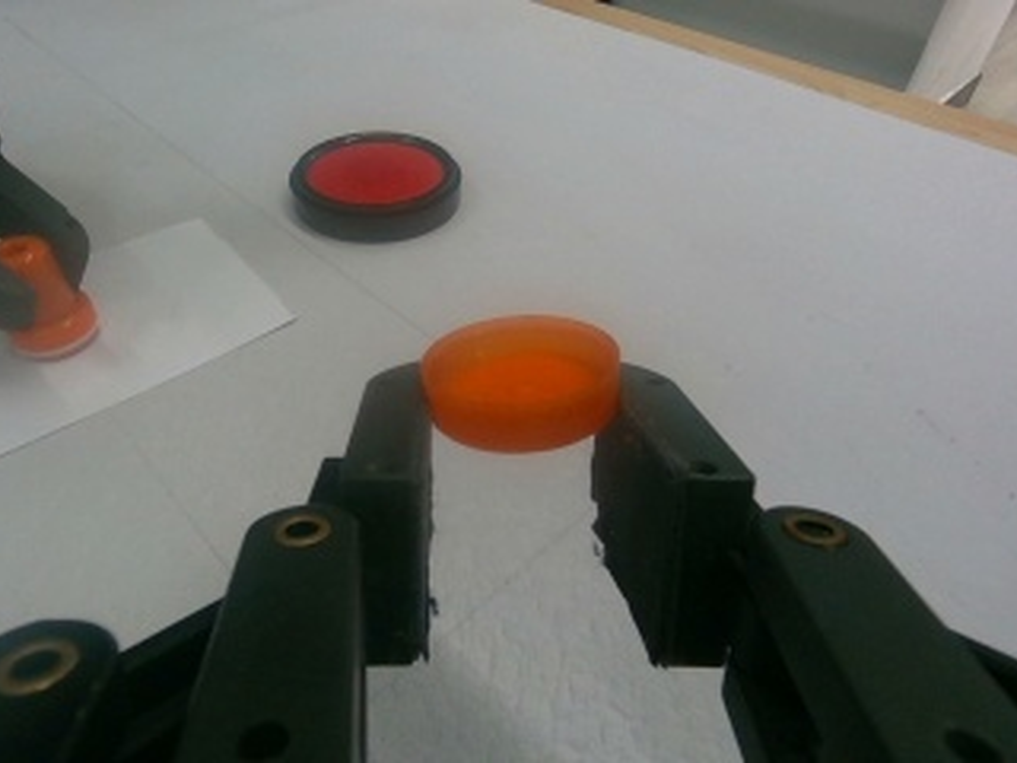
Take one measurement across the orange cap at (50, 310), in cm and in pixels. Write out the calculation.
Actual size ≈ 3.7 cm
Edges: (36, 235), (59, 357)
Size in pixels = √((59 - 36)² + (357 - 235)²) = 124 px
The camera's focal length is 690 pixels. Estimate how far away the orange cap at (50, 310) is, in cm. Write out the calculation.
Distance = focal length × actual size / size in pixels = 690 × 3.7 / 124 = 20.6 cm
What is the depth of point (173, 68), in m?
0.384
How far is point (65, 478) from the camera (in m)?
0.181
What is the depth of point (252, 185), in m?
0.293
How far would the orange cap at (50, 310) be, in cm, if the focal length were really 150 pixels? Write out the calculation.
Distance = focal length × actual size / size in pixels = 150 × 3.7 / 124 = 4.5 cm
